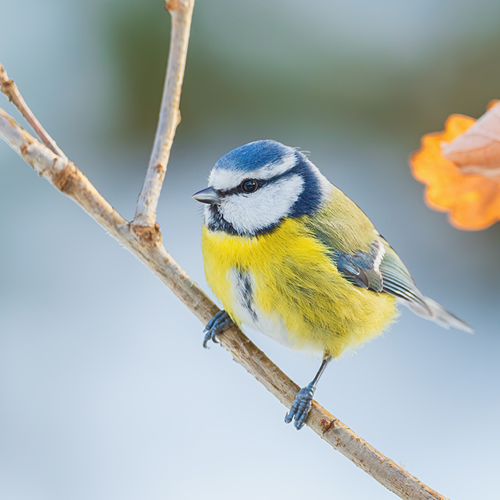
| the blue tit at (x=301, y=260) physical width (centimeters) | 5.9 |
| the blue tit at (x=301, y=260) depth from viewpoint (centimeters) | 25.7 |
